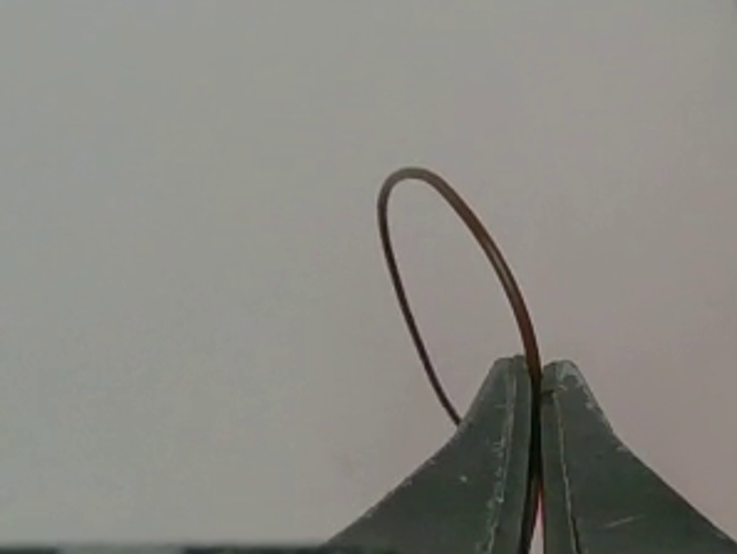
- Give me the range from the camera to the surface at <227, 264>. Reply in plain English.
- About 38.1 centimetres.
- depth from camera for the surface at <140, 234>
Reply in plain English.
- It's about 37.4 centimetres away.
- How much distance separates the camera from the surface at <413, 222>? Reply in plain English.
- About 38.1 centimetres from the camera.
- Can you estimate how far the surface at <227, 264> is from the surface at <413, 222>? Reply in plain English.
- It's about 7.2 centimetres.
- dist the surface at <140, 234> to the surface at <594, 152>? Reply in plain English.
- ~17.4 centimetres
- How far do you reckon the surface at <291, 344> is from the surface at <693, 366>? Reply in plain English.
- roughly 17.6 centimetres
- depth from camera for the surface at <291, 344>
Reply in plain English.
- The depth is 39.5 centimetres.
